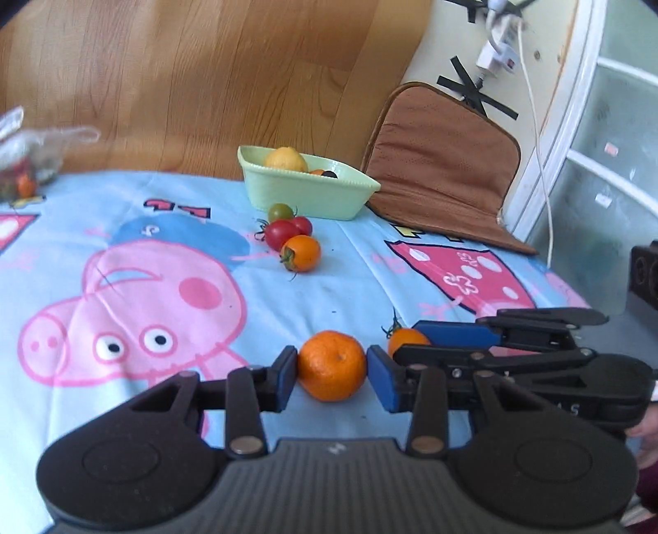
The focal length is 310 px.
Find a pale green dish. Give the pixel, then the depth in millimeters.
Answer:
(305, 193), 323 millimeters

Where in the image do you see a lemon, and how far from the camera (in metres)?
(286, 159), 0.383 metres

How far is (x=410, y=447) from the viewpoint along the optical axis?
0.059m

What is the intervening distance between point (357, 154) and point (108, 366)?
18.84 inches

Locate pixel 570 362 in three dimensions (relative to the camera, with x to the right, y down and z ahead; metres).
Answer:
(0.113, 0.039, 0.113)

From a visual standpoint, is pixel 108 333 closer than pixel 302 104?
Yes

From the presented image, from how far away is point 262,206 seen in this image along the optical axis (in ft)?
1.077

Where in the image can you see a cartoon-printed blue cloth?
[330,288]

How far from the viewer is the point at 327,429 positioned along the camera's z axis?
5.60 inches

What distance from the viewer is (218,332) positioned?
17.2 centimetres

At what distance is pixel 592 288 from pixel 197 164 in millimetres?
781

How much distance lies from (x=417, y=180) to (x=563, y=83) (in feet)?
1.603

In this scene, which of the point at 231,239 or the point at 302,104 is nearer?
the point at 231,239

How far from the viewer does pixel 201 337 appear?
16.5 cm

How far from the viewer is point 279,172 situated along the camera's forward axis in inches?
11.61

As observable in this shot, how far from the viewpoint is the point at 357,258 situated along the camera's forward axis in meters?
0.293

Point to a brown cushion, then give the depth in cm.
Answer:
(444,164), 52.4 cm

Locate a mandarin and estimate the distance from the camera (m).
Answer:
(332, 365), 0.138 m

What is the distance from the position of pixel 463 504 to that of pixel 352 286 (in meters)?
0.213

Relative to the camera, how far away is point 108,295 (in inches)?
6.36

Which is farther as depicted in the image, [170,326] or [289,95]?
[289,95]

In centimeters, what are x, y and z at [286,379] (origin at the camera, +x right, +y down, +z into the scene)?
(-2.0, 3.9, 11.8)
